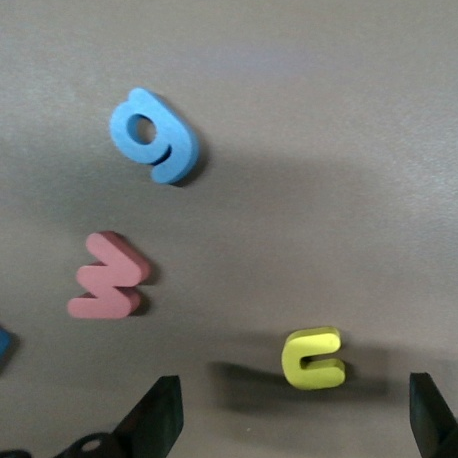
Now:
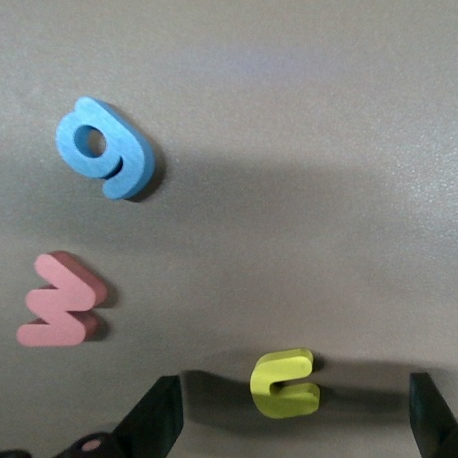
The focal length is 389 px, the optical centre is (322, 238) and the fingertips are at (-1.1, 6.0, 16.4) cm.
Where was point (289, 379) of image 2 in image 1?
[318, 354]
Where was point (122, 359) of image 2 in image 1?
[162, 333]
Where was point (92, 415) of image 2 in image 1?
[132, 385]
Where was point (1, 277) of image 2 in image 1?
[52, 254]
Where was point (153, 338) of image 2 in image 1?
[191, 314]
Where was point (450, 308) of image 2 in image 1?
out of view
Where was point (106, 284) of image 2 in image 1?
[150, 263]
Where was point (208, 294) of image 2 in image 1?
[243, 274]
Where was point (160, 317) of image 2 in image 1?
[198, 295]
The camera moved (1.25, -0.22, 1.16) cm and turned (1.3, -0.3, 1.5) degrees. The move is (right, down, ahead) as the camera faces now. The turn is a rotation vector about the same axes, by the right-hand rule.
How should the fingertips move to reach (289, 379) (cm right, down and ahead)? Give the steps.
Match in image 1: (318, 354)
Lens distortion: small
Corrected for the turn = (318, 354) rotated by (-1.3, 0.3, -1.5) degrees = (323, 364)
Shift in x = 323 - 289 = 34 px
Pixels from centre = 323 - 322 = 1 px
Depth = (focal length · move right - pixels from centre · move ahead) / shift = (389 · 1.25 - 1 · 1.16) / 34 = (486.25 - 1.16) / 34 = 485.09 / 34 = 14.3 cm
Right of the camera = (x - centre x) · depth / focal length = (289 - 322) · 14.3 / 389 = -1.2 cm
Down from the camera = (y - centre y) · depth / focal length = (379 - 238) · 14.3 / 389 = 5.2 cm
Offset = (right, down, depth) - fingertips = (-1.2, 5.2, 14.3) - (-1.1, 6.0, 16.4) = (-0.1, -0.8, -2.1) cm
Between the fingers? yes
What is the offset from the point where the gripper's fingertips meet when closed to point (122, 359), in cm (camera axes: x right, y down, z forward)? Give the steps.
Match in image 1: (162, 333)
Lens distortion: small
Corrected for the turn = (162, 333) rotated by (-1.3, 0.3, -1.5) degrees = (166, 346)
Shift in x = 166 - 122 = 44 px
Pixels from centre = 166 - 322 = -156 px
Depth = (focal length · move right - pixels from centre · move ahead) / shift = (389 · 1.25 - (-156) · 1.16) / 44 = (486.25 - (-180.96)) / 44 = 667.21 / 44 = 15.2 cm
Right of the camera = (x - centre x) · depth / focal length = (122 - 322) · 15.2 / 389 = -7.8 cm
Down from the camera = (y - centre y) · depth / focal length = (359 - 238) · 15.2 / 389 = 4.7 cm
Offset = (right, down, depth) - fingertips = (-7.8, 4.7, 15.2) - (-1.1, 6.0, 16.4) = (-6.7, -1.3, -1.2) cm
Between the fingers? no
